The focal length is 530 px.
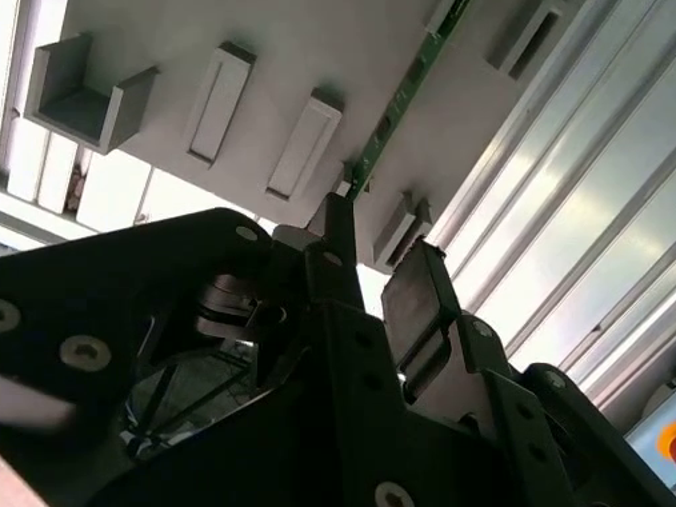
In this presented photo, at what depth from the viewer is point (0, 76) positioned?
0.27 metres

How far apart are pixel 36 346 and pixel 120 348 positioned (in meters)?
0.01

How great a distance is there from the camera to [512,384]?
0.334ft

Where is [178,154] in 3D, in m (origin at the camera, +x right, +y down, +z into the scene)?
(-0.083, -0.052, 0.277)

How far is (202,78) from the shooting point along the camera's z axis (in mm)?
258

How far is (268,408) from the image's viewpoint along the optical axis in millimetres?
79

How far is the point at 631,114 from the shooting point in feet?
0.86

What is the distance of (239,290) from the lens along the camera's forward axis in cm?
10.8

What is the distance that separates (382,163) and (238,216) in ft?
0.55

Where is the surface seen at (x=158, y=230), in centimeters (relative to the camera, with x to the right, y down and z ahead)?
(-3.4, -0.4, 10.0)

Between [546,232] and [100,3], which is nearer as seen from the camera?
[100,3]

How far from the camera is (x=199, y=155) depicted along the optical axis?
267mm

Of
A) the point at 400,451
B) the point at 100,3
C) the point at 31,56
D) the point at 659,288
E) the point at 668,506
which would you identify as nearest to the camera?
the point at 400,451

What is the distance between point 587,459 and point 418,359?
44mm

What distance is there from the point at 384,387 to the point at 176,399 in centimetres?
152.6

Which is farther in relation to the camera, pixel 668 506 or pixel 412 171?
pixel 412 171

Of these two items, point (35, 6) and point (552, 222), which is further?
point (552, 222)

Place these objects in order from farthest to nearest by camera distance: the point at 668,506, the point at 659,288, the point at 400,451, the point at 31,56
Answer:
1. the point at 659,288
2. the point at 31,56
3. the point at 668,506
4. the point at 400,451

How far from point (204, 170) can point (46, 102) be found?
0.08m

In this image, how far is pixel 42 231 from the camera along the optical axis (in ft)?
1.04

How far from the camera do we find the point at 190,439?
0.227ft

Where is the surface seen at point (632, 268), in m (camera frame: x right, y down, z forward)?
(0.171, 0.009, 0.304)

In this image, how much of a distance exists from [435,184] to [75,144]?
19.5 cm
